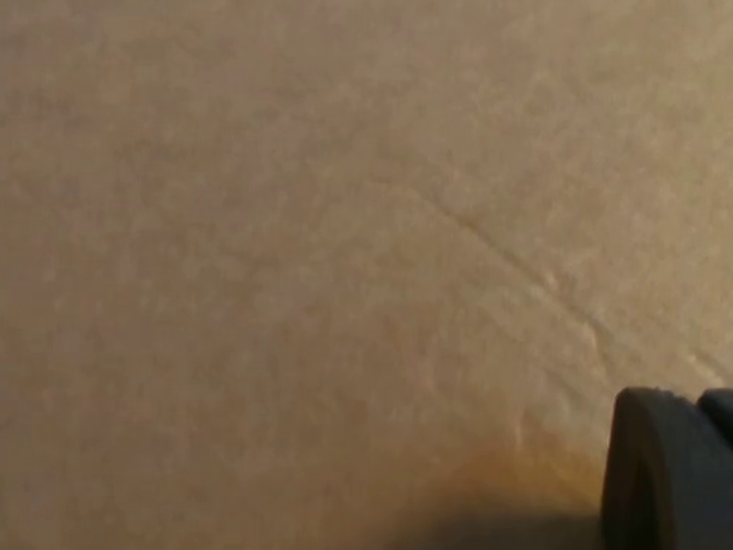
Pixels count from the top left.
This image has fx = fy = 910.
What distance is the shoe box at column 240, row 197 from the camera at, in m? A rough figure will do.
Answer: Its depth is about 0.19 m.
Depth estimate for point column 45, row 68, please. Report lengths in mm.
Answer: Close to 196 mm.
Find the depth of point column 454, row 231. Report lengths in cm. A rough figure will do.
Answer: Close to 19 cm.
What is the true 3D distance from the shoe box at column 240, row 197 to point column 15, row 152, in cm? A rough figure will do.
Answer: I'd say 5 cm.
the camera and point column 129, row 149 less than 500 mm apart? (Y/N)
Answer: Y
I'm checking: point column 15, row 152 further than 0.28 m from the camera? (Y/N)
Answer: N
